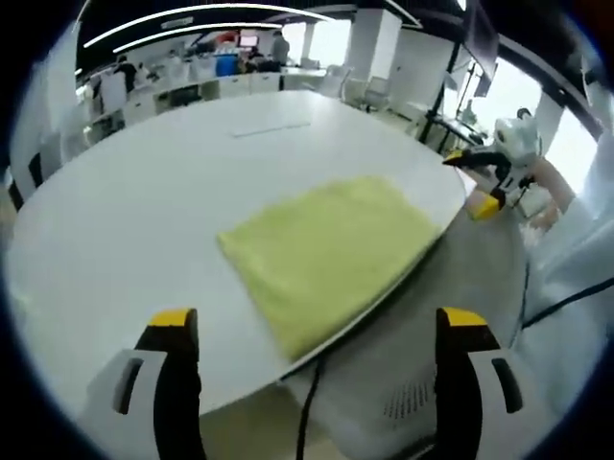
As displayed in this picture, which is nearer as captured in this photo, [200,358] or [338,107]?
[200,358]

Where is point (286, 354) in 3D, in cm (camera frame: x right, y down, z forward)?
(-3.3, 14.7, 19.8)

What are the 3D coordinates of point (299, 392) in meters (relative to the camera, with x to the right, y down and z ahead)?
(-0.017, 0.185, 0.169)

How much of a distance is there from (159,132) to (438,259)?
0.958 meters

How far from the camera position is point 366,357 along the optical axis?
0.680 ft

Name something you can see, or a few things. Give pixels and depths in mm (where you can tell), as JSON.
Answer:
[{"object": "white table", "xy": [144, 211], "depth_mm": 301}, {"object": "black cable", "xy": [305, 412]}, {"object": "grey mesh chair", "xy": [384, 393]}, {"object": "yellow garment", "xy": [331, 253], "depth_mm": 308}]

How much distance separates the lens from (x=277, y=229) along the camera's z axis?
1.062 ft

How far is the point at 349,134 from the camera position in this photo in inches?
26.19

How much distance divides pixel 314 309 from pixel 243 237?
0.150 metres

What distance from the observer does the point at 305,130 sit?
2.073ft

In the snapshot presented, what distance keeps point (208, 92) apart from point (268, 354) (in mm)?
2974

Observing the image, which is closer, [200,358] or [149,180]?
[200,358]

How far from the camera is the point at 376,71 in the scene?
3225mm

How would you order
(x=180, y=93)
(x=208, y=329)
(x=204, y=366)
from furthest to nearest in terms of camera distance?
1. (x=180, y=93)
2. (x=208, y=329)
3. (x=204, y=366)

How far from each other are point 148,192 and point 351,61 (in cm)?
474.2

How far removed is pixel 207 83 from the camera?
191.5 cm

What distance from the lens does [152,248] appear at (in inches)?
9.98

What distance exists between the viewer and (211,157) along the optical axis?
1.480 feet
